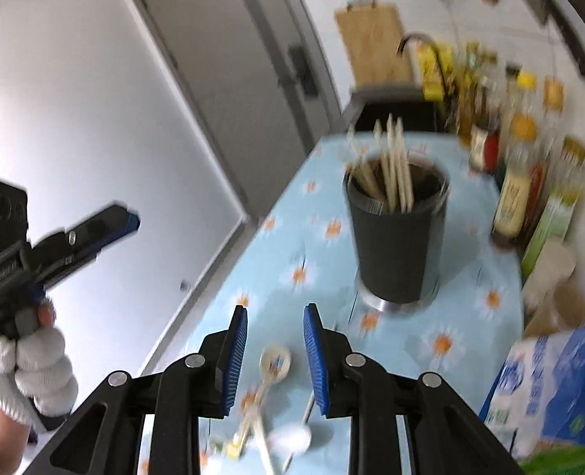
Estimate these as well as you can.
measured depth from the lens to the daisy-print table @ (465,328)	24.8 cm
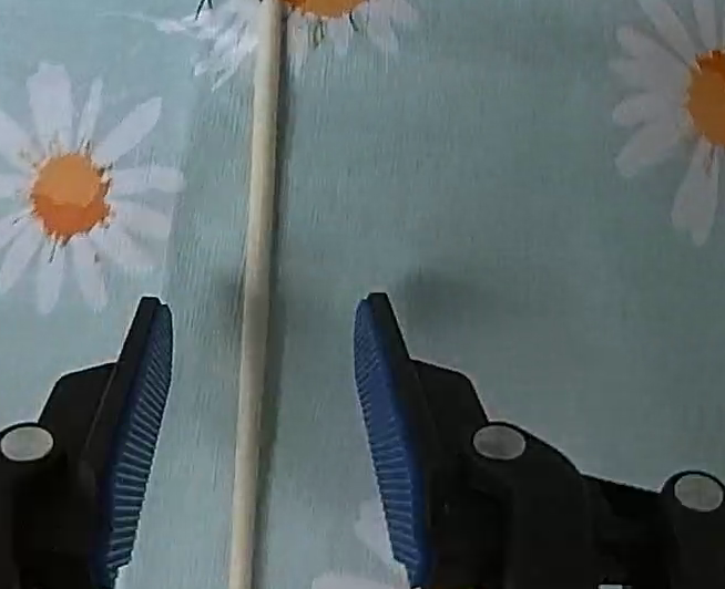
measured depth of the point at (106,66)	13.8 cm
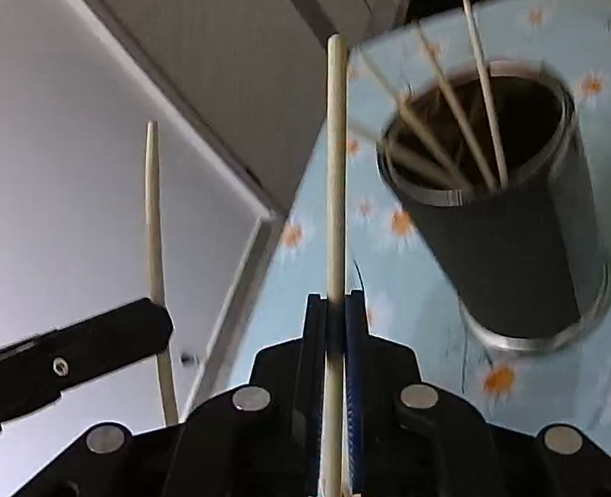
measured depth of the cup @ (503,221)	19.5 cm
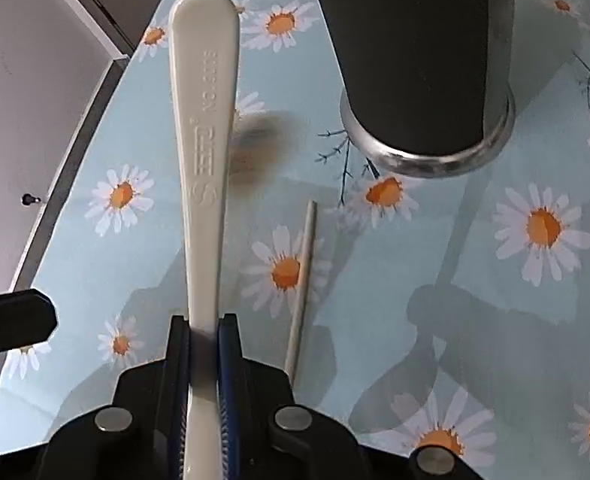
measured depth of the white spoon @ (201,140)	10.3 cm
